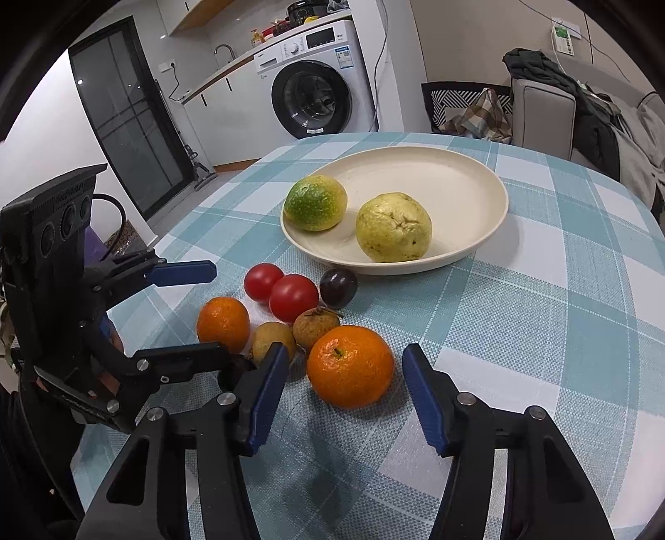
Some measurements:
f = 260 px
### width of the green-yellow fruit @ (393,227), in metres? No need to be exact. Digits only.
0.05

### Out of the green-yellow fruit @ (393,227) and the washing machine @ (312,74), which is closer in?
green-yellow fruit

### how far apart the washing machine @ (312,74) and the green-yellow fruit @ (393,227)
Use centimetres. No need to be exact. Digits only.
122

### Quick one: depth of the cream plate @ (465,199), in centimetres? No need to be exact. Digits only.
20

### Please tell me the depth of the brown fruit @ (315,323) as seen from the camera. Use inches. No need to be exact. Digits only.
5

